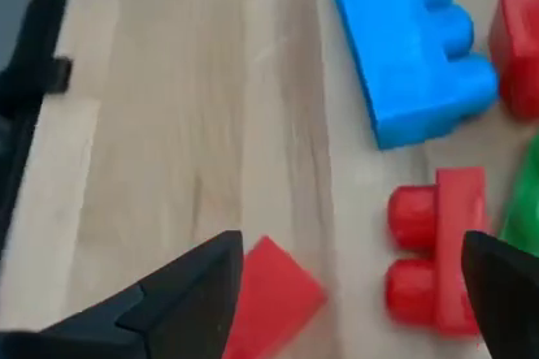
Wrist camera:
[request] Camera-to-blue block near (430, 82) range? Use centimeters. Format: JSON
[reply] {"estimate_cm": 18.4}
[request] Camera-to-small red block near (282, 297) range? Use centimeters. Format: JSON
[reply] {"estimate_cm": 16.0}
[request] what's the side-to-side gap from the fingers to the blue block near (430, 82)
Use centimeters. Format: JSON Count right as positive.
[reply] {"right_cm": 4.1}
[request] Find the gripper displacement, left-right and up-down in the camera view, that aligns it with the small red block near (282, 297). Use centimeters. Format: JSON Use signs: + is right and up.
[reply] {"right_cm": -2.2, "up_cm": -4.5}
